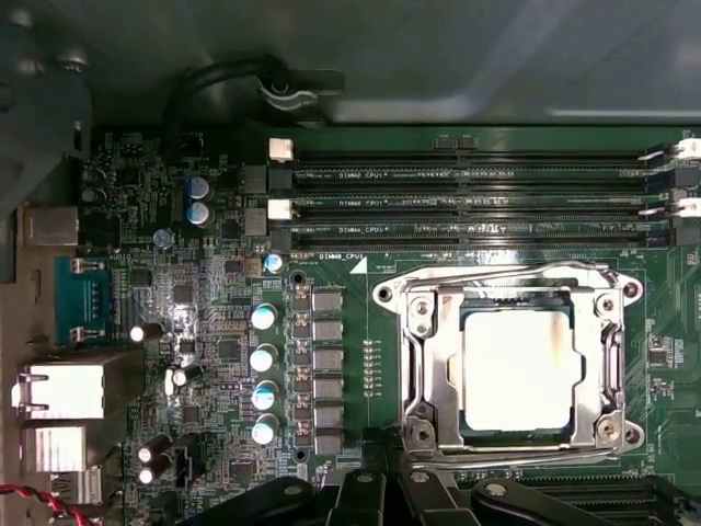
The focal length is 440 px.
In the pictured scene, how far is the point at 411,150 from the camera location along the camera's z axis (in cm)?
16.2

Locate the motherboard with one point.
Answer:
(220,330)

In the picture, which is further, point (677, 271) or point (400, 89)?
point (677, 271)

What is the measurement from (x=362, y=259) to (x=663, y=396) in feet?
0.419

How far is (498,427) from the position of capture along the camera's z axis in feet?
0.511

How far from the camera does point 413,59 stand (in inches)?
4.84

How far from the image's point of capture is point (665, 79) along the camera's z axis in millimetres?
131

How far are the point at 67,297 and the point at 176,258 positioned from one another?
0.128ft

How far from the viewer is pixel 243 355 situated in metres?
0.161

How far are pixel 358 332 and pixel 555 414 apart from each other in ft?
0.254

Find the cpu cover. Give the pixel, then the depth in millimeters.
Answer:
(422, 363), 158 millimeters

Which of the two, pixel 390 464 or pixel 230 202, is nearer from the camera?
pixel 390 464

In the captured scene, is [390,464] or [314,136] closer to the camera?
[390,464]

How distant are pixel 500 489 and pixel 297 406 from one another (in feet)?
0.273

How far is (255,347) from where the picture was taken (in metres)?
0.161

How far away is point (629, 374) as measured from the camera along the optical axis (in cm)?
16.5

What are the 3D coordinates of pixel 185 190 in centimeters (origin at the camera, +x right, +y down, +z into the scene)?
(-6.0, -2.9, 16.0)

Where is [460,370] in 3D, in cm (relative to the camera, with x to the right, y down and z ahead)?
(4.0, 3.7, 15.7)

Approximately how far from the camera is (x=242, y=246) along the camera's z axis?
162 millimetres
